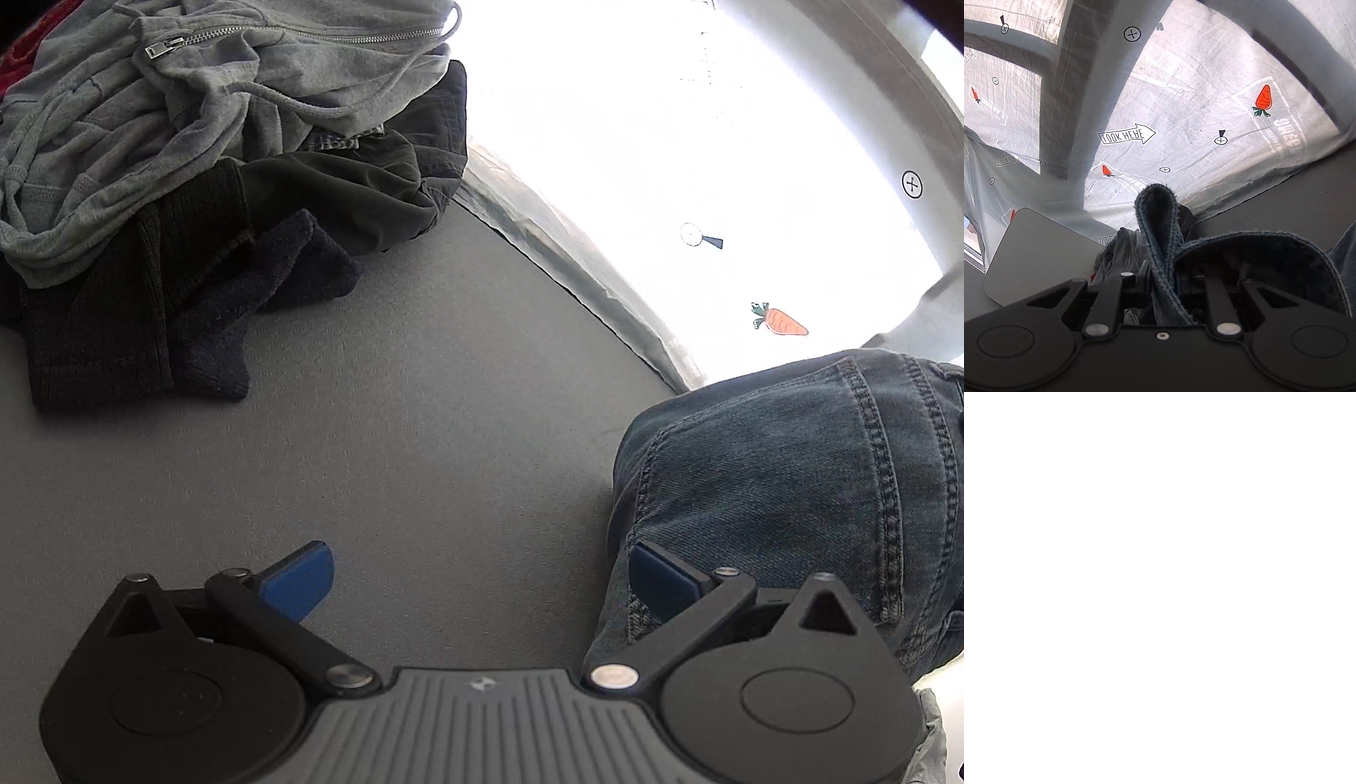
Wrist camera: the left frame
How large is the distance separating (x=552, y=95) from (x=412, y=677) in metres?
0.544

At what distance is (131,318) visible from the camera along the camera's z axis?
159 millimetres

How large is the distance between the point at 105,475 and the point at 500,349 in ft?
0.957

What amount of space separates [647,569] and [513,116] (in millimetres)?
519

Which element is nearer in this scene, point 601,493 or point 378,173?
point 378,173

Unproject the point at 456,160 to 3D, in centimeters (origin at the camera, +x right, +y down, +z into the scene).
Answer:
(-2.5, -29.2, 40.9)

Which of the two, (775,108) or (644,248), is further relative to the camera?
(644,248)

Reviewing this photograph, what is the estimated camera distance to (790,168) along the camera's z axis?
12.21 inches

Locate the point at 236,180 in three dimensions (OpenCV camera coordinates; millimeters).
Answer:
(-122, -129, 173)

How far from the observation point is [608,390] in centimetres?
41.4

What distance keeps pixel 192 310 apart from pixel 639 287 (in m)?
0.469

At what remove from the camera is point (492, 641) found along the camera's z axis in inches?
8.73

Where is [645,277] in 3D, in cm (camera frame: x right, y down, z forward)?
(19.5, -18.9, 48.2)

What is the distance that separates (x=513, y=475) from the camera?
0.963 feet

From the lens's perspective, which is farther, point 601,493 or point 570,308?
point 570,308

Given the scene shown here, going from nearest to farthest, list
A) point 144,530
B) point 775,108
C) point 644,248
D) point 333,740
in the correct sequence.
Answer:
point 333,740 → point 144,530 → point 775,108 → point 644,248

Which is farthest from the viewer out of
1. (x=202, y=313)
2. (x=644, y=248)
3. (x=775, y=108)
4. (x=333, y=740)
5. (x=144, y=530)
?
(x=644, y=248)

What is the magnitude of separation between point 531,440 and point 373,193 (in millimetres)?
200

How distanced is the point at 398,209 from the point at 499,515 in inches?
8.17

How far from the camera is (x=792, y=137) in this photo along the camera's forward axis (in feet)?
0.945

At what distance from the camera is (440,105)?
0.409m

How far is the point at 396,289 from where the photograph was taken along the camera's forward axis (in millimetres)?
331

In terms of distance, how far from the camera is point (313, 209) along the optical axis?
0.220 meters
